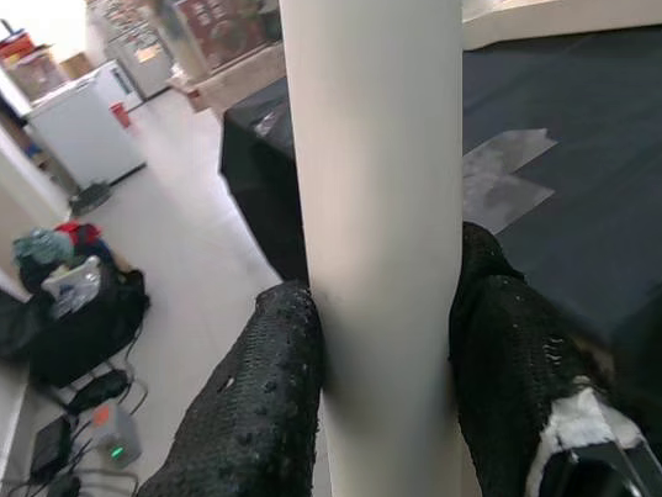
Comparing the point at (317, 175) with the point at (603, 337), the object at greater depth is the point at (603, 337).
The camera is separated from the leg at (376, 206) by 7.5 centimeters.
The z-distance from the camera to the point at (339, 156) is 7.4 centimeters.
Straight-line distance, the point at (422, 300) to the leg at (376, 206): 1.7 centimeters.
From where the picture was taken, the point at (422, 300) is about 8.0 centimeters away.
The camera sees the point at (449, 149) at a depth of 7.6 centimeters.
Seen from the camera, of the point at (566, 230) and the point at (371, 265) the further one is the point at (566, 230).
